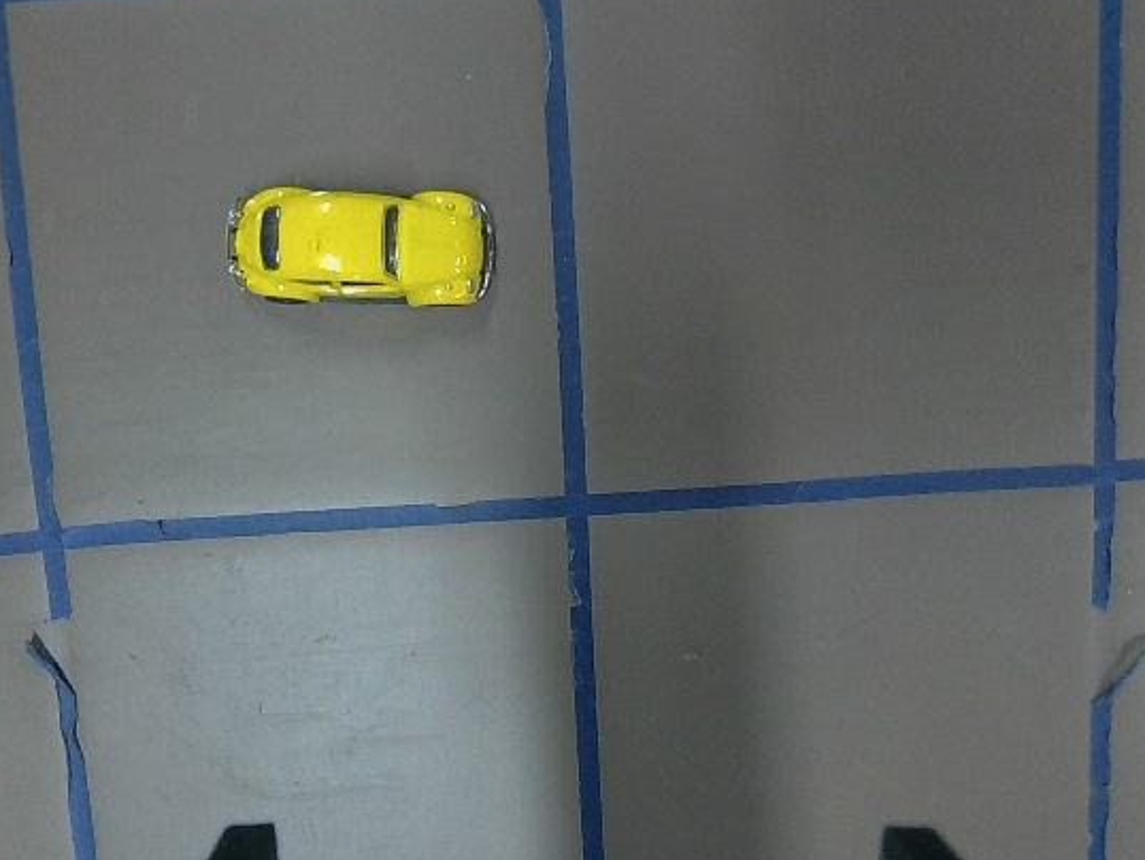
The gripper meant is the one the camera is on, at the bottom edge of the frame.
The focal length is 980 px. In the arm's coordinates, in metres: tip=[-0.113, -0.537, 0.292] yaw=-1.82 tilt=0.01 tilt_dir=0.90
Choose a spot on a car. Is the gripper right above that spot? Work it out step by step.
Car: at (303, 245)
Going straight down, the gripper lands at: (527, 554)
Error right in the picture: about -0.092 m
Error up in the picture: about 0.136 m
Picture right, in the arm's axes = (cos(yaw), sin(yaw)) = (cos(-1.82), sin(-1.82)) = (-0.247, -0.969)
Picture up, in the arm's axes = (-sin(yaw), cos(yaw)) = (0.969, -0.247)
Move = error right * picture right + error up * picture up = -0.092 * (-0.247, -0.969) + 0.136 * (0.969, -0.247) = (0.155, 0.056) m
Goal = tip + move = (-0.113, -0.537) + (0.155, 0.056) = (0.042, -0.481) m
Distance to move = sqrt(0.155^2 + 0.056^2) = 0.165 m
Lined up (within 0.02 m)? 0.165 >= 0.02, so no
